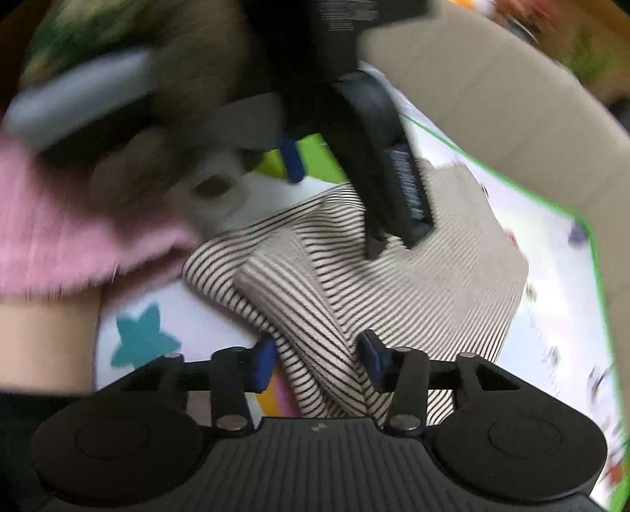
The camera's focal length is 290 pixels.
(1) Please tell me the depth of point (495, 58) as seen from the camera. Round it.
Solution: 43 cm.
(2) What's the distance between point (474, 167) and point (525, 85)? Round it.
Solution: 25 cm.
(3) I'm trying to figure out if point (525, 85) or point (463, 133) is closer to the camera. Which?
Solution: Point (525, 85).
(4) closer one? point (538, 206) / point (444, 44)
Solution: Point (538, 206).
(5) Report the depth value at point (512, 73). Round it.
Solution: 42 cm.
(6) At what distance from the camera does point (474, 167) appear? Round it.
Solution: 44 cm.
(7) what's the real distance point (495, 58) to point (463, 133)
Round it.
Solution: 21 cm.
